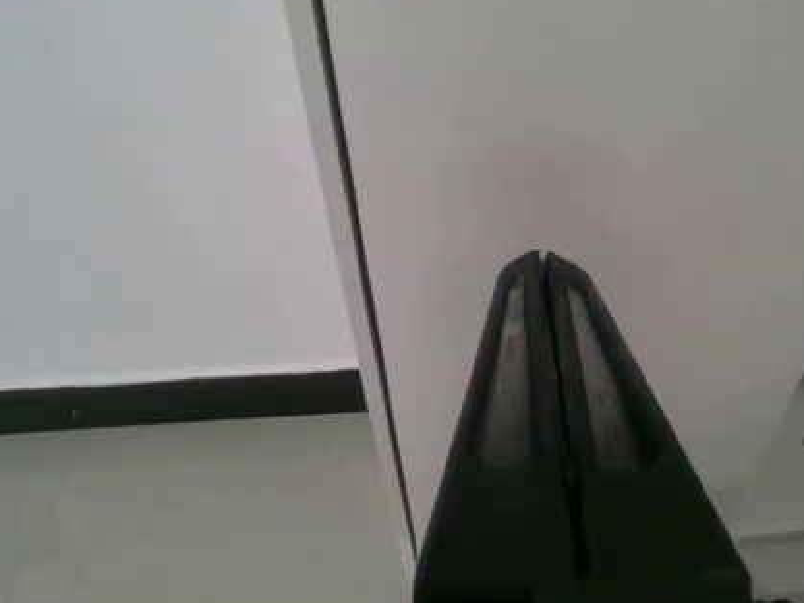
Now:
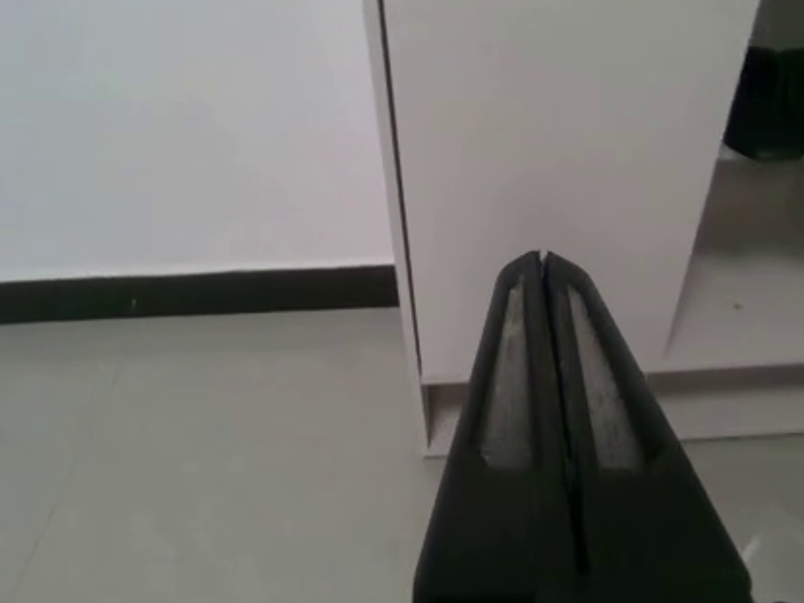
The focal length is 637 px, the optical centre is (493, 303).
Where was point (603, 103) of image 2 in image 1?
[666, 280]
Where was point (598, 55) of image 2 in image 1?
[662, 220]
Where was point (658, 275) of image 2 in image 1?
[723, 458]
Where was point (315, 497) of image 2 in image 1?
out of view
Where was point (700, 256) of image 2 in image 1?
hidden
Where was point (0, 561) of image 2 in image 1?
out of view
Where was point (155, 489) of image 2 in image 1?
out of view
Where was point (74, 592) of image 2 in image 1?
out of view
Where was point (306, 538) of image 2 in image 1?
out of view
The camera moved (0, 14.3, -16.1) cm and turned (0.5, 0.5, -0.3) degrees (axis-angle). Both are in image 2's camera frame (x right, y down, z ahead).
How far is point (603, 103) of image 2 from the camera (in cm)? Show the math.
In image 1: (666, 280)
Lens distortion: small
Without the rotation = (666, 280) rotated by (-0.5, -0.5, 0.3) degrees = (660, 287)
Disparity in y = 287 - 103 = 184 px
Pixels from centre = 287 - 303 = -16 px
Depth = (focal length * move down - pixels from centre * move ahead) / disparity = (637 * 14.3 - (-16) * (-16.1)) / 184 = (9109.1 - 257.6) / 184 = 8851.5 / 184 = 48.1 cm
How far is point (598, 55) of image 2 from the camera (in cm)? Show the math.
In image 1: (662, 220)
Lens distortion: small
Without the rotation = (662, 220) rotated by (-0.5, -0.5, 0.3) degrees = (656, 227)
Disparity in y = 227 - 55 = 172 px
Pixels from centre = 227 - 303 = -76 px
Depth = (focal length * move down - pixels from centre * move ahead) / disparity = (637 * 14.3 - (-76) * (-16.1)) / 172 = (9109.1 - 1223.6) / 172 = 7885.5 / 172 = 45.8 cm
